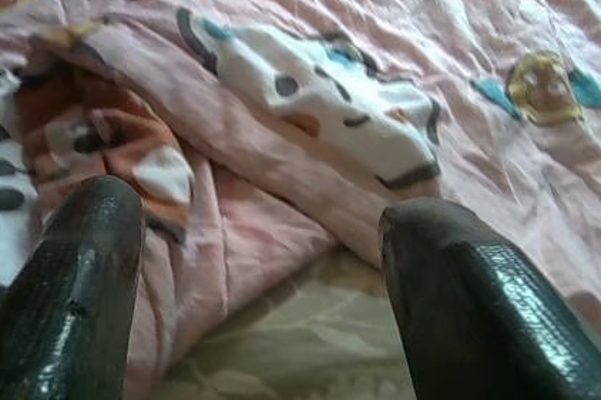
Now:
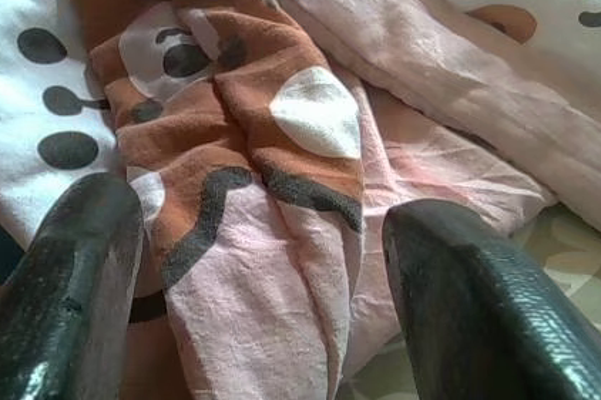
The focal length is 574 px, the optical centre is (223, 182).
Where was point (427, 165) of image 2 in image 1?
[249, 214]
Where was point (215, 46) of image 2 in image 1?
[107, 134]
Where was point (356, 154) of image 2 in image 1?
[185, 200]
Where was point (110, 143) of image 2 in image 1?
[33, 195]
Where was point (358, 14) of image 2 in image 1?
[204, 116]
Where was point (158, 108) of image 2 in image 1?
[67, 173]
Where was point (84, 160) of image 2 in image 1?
[14, 205]
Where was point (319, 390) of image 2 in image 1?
[149, 341]
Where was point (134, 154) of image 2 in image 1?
[47, 202]
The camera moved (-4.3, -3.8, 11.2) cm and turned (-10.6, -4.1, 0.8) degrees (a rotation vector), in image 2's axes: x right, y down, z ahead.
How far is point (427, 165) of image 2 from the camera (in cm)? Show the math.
Same point in image 1: (249, 214)
Lens distortion: small
With the camera's turn undone = (249, 214) rotated by (10.6, 4.1, -0.8) degrees = (291, 107)
Shift in x = 291 - 427 = -136 px
Pixels from centre = 291 - 223 = 68 px
Depth = (focal length * move right - pixels from centre * move ahead) / shift = (574 * (-4.3) - 68 * 11.2) / (-136) = (-2468.2 - 761.6) / (-136) = -3229.8 / (-136) = 23.7 cm
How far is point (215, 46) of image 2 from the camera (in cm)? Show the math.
Same point in image 1: (107, 134)
Lens distortion: small
With the camera's turn undone = (107, 134) rotated by (10.6, 4.1, -0.8) degrees = (145, 27)
Shift in x = 145 - 215 = -70 px
Pixels from centre = 145 - 223 = -78 px
Depth = (focal length * move right - pixels from centre * move ahead) / shift = (574 * (-4.3) - (-78) * 11.2) / (-70) = (-2468.2 - (-873.6)) / (-70) = -1594.6 / (-70) = 22.8 cm
